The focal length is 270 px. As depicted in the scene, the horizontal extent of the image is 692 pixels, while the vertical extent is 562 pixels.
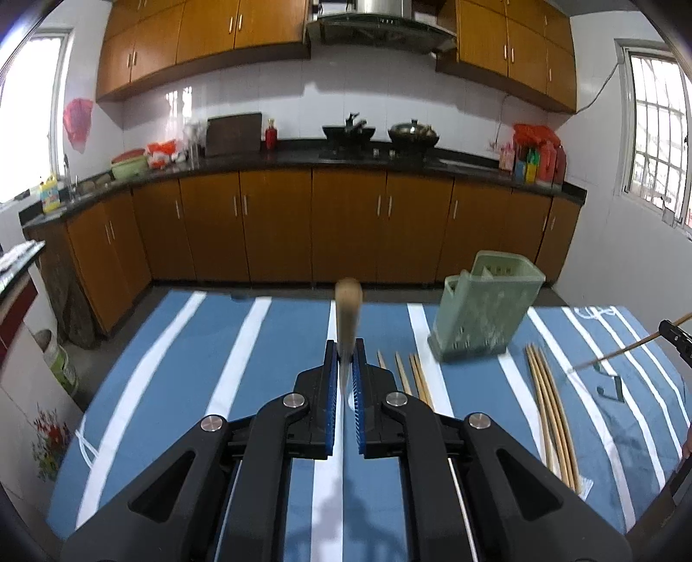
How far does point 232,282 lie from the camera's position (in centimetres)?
160.6

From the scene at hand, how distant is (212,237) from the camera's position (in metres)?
1.413

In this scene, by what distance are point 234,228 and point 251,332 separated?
3.862 feet

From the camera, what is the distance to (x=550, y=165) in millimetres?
1400

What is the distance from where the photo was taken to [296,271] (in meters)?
1.570

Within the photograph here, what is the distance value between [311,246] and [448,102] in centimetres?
147.6

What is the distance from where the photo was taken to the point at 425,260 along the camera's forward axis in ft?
5.180

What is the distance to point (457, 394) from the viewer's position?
0.997ft

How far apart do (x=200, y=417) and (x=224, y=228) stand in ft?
4.370

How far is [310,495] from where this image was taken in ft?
0.629

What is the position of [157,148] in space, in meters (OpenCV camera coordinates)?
(-1.410, -0.996, 1.449)

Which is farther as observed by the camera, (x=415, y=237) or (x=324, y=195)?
(x=415, y=237)

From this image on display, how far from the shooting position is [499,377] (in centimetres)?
32.3

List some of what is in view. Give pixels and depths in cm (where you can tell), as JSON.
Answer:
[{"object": "bench", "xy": [173, 368], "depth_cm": 30.4}, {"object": "chopstick", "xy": [348, 316]}, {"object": "dull green plastic holder", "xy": [485, 316], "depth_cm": 31.0}]

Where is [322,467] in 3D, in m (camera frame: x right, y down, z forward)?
(-0.022, 0.188, 0.221)

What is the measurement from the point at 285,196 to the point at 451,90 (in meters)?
1.474

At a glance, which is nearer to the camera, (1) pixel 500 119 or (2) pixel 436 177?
(2) pixel 436 177
